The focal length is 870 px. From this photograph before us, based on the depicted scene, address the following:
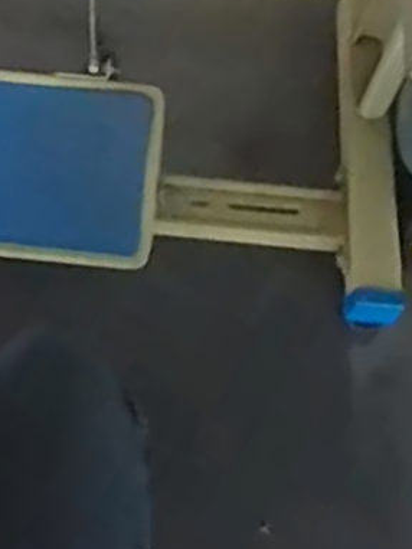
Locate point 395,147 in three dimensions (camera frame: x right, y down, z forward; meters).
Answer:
(0.218, -0.148, 1.017)

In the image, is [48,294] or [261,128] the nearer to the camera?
[48,294]

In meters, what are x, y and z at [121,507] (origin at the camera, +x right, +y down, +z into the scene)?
(-0.067, 0.178, 0.700)

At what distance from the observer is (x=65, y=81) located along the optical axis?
94.7 cm

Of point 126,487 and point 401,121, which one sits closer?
point 126,487

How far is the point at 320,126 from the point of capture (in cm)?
109.0

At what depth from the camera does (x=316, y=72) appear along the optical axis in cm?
107.4

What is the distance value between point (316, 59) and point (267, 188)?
0.634 feet

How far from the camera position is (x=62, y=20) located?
116.6 centimetres

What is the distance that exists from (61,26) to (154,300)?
42.3cm

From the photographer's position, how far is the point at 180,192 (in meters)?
0.99

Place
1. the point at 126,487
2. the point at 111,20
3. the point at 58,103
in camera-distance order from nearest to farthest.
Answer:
the point at 126,487, the point at 58,103, the point at 111,20

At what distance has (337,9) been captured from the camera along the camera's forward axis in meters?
1.05

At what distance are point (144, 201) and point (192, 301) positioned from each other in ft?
0.49

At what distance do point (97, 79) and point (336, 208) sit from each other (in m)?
0.31

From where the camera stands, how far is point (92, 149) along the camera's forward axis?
3.162ft

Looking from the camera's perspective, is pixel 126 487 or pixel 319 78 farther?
pixel 319 78

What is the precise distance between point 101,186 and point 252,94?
25.6cm

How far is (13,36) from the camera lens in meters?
1.16

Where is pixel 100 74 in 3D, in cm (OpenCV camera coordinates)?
(-11.8, -22.5, 94.9)

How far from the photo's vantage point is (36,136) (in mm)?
957

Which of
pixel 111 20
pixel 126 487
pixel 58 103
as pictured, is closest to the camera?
pixel 126 487

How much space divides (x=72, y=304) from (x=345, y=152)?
0.37 meters
